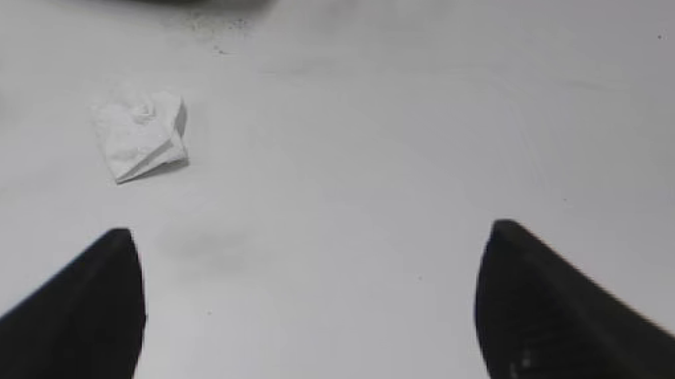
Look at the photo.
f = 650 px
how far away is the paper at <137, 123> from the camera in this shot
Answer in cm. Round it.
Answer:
~40 cm
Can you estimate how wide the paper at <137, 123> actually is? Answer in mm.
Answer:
~50 mm
